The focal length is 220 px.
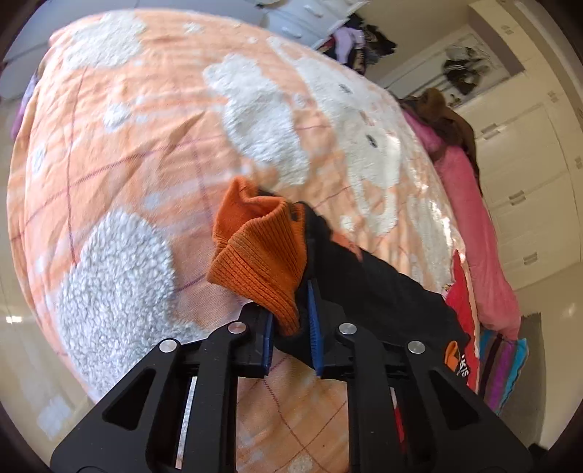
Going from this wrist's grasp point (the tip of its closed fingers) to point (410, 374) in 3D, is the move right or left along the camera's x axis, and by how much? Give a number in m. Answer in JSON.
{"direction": "right", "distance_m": 0.038}

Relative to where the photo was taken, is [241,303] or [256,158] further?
[256,158]

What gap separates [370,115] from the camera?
398 millimetres

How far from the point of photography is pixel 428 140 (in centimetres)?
78.8

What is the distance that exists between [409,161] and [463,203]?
0.497 metres

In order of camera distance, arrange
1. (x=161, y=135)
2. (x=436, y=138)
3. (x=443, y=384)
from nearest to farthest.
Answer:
(x=443, y=384) < (x=161, y=135) < (x=436, y=138)

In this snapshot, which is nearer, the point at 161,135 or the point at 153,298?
the point at 153,298

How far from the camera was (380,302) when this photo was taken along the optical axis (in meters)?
0.189

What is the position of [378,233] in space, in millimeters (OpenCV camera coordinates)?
(99, 1, 244)

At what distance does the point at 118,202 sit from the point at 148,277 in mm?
40

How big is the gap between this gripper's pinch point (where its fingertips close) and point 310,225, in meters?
0.044

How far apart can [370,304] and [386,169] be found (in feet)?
0.773

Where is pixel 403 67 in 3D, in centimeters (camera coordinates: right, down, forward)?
(158.4, -231.9, 223.7)

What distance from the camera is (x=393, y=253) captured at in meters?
0.252

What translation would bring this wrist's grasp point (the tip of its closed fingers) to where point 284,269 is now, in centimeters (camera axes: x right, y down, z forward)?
(-0.3, -1.8, -2.7)

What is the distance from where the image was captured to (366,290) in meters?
0.176

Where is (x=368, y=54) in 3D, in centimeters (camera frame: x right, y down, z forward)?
(68.3, -156.8, 142.4)

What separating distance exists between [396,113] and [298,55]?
0.507 m

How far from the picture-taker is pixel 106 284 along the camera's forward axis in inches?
2.91

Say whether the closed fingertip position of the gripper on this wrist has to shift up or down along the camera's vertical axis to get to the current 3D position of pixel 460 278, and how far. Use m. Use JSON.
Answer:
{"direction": "down", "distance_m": 0.072}

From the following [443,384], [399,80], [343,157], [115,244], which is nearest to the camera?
[443,384]

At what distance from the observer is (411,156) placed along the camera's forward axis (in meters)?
0.506

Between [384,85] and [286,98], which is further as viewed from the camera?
[384,85]

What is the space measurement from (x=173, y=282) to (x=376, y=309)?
164 millimetres

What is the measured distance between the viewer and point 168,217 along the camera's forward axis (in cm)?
10.1

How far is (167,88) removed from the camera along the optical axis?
0.120 meters

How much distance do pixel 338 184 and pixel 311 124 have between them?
7.3 centimetres
